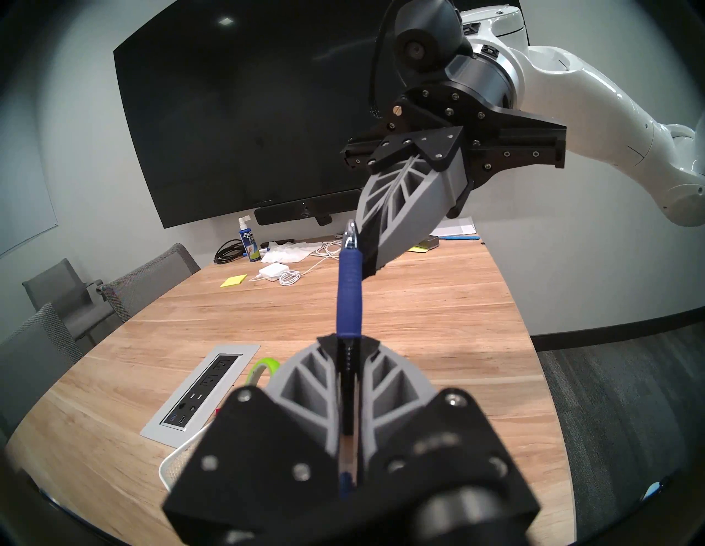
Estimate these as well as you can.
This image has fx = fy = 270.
Question: How far is the point at <189, 266> from me, looking through this camera in cm? Just the number.
Answer: 119.0

Question: distance the point at <484, 370> and the point at <599, 240>
Use cm. Just the number.
Answer: 108.8

Question: From this vantage point, how far off is the point at <180, 90> in cm? Just the number.
Answer: 95.1

Question: Next, the distance between the point at <354, 291> and the point at <329, 388>. Use cm. Just the number.
Answer: 4.5

Question: Length of the straight line joining the point at <180, 90> and the point at <189, 266> in cm? Just the number.
Answer: 76.1

Question: 12 cm — is the point at <329, 388> closer than that to the camera? Yes or no?
Answer: Yes.

